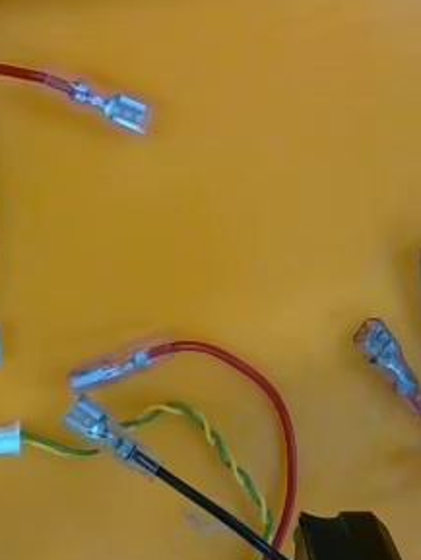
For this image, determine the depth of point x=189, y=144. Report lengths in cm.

14.9

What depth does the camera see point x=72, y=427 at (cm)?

16.3

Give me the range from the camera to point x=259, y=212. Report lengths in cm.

15.6

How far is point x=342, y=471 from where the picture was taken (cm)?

17.7

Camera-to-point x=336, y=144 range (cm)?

15.5

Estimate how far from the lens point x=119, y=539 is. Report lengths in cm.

17.3

